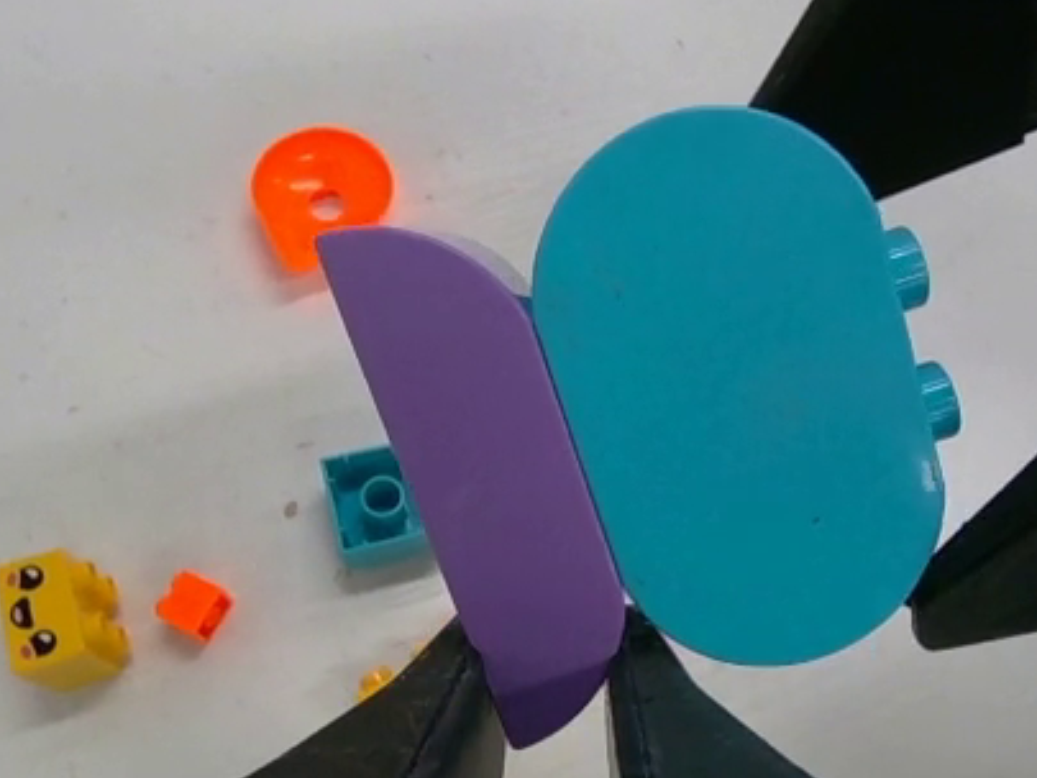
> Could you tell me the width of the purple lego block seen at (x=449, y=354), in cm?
Roughly 1.8 cm.
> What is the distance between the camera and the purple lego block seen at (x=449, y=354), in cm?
That's 10.7 cm.
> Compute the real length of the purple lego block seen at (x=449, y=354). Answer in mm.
Roughly 58 mm.
